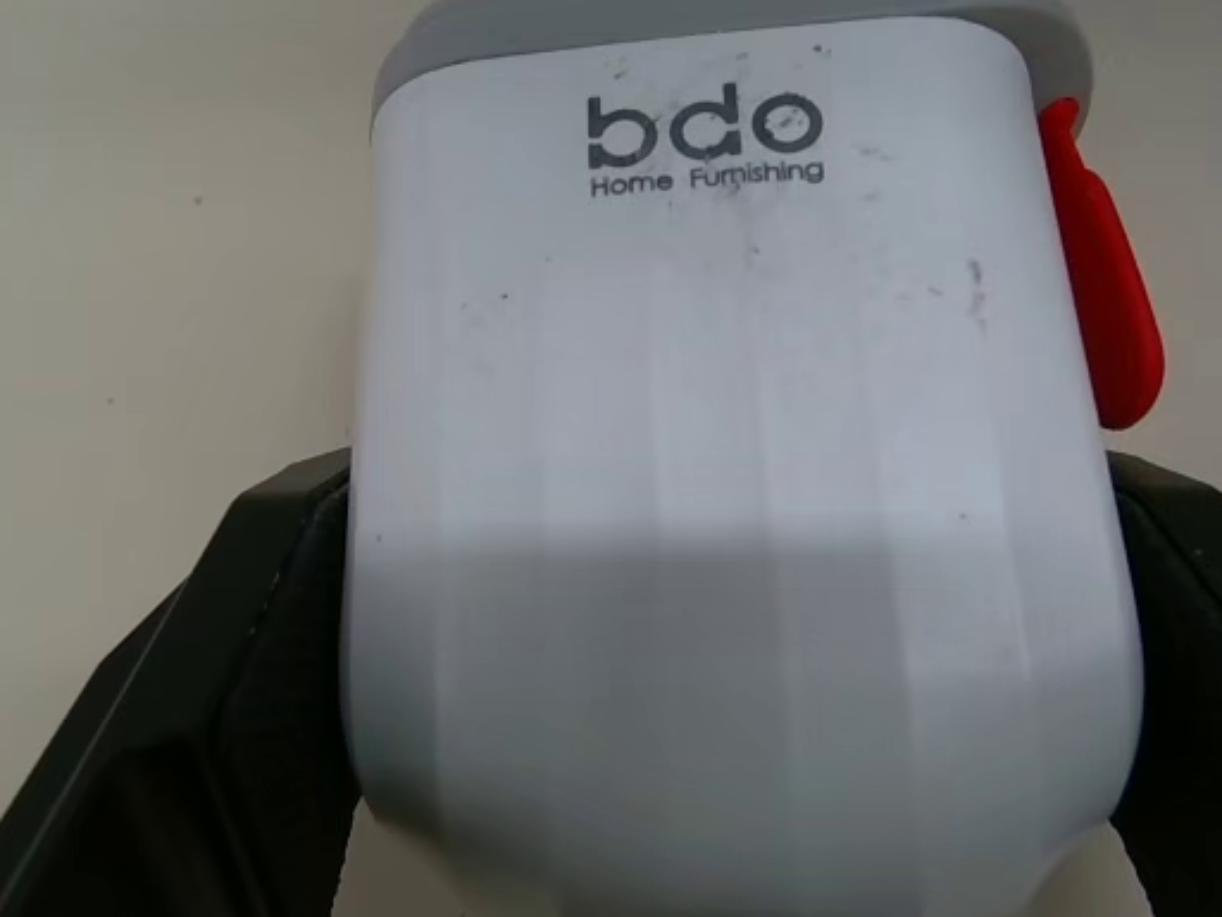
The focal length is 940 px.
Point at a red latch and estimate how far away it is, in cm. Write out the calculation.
Location: (1104, 298)
Endpoints: (1071, 100), (1140, 421)
Span in pixels = √((1140 − 1071)² + (421 − 100)²) = 328 px
True span ≈ 3.3 cm
Depth = focal length × true span ÷ span in pixels = 940 × 3.3 ÷ 328 = 9.5 cm
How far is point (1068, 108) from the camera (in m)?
0.092
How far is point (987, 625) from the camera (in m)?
0.063
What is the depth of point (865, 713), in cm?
6.2
